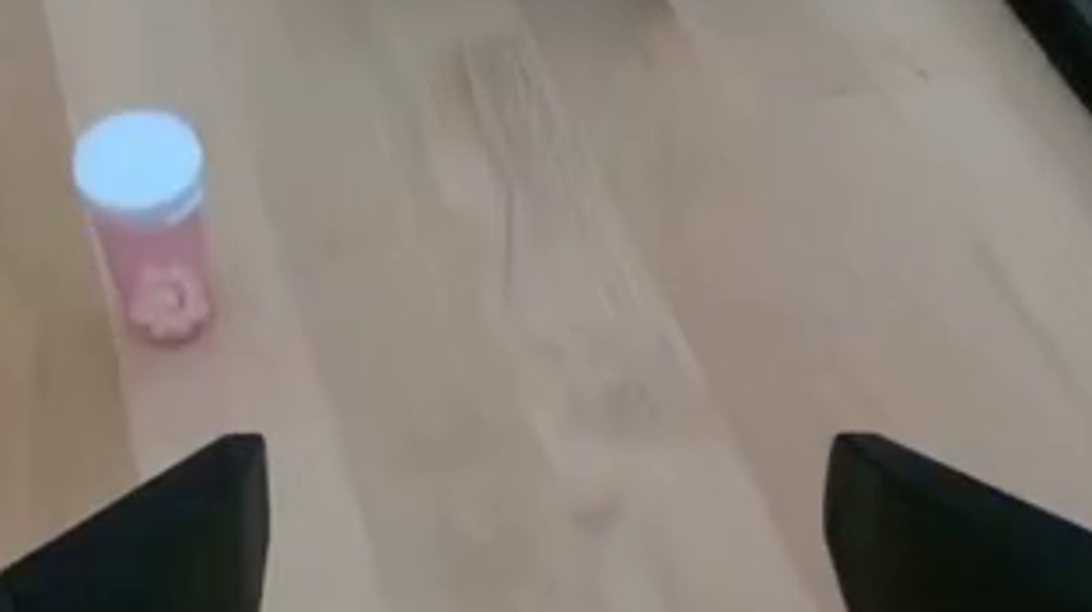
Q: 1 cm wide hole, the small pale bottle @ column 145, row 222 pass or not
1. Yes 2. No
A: 2
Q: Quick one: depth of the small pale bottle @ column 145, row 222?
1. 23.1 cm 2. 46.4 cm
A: 1
